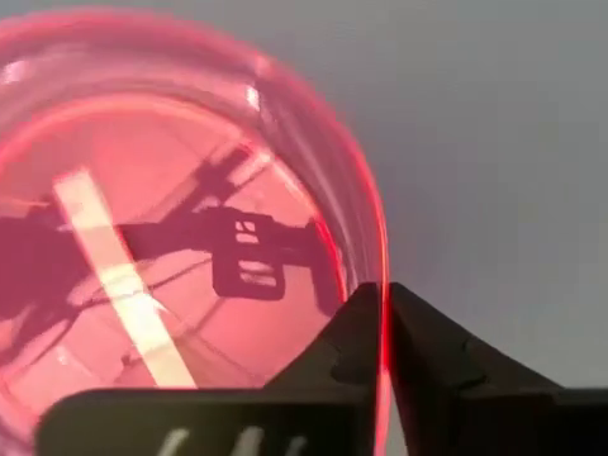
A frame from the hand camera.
depth of the point at [316, 200]
(Unit: millimeters)
Looks like 128 mm.
how far away is the small translucent pink plate at [147, 241] from the camera in this shot
(Unit: millimeters)
About 132 mm.
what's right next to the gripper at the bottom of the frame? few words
a translucent pink round dish
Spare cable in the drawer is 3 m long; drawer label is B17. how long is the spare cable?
The spare cable is 3 m long.
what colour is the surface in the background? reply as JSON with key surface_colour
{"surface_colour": "grey"}
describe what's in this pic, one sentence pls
A round, see-through pink dish sits on a plain grey surface, with dark gripper parts at the bottom edge and a dark robot-like silhouette visible in the dish.
What's nearer the camera in this picture, the point at [604, 195] or the point at [104, 123]?
The point at [604, 195] is nearer.
Give the 3D distance separating the point at [316, 200] and the small translucent pink plate at [147, 241]. (Unit: millimeters)
54 mm
